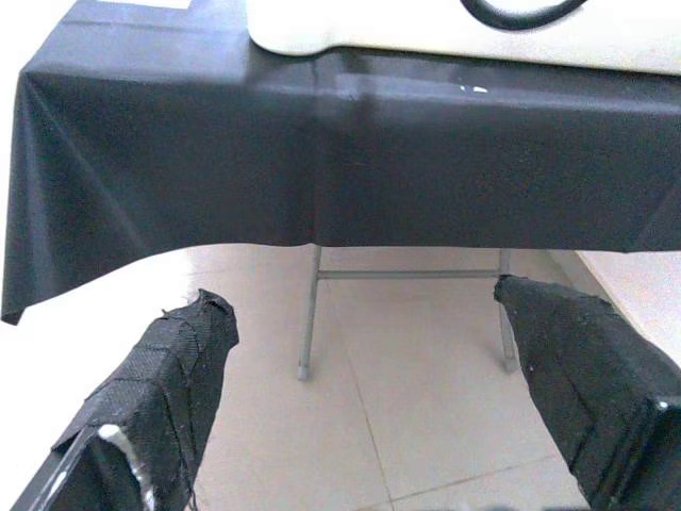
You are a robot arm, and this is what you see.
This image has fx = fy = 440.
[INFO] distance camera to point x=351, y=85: 241 mm
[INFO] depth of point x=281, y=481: 706 mm
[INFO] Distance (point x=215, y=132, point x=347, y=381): 667 mm
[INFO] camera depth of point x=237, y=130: 245 mm
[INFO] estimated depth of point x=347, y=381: 830 mm
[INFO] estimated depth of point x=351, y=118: 244 mm
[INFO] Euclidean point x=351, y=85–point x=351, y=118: 18 mm
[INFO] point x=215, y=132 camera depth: 245 mm
